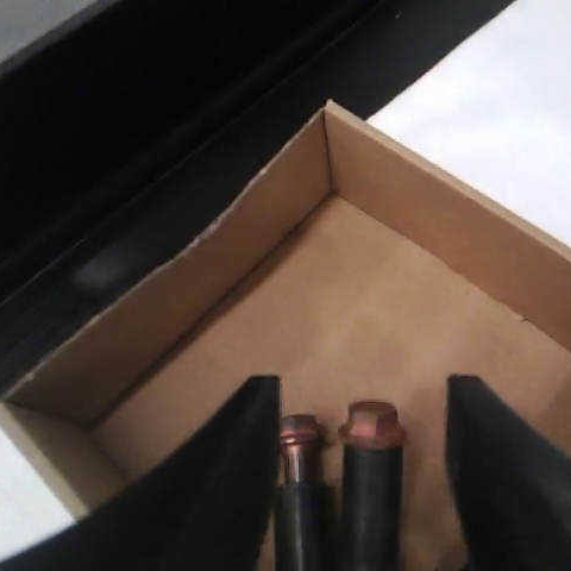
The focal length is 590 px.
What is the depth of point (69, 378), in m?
0.18
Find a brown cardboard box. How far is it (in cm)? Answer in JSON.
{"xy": [361, 276], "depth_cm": 23.1}
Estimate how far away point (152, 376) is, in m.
0.22
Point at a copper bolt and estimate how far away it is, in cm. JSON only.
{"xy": [374, 427], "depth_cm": 18.8}
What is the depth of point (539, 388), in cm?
20.9
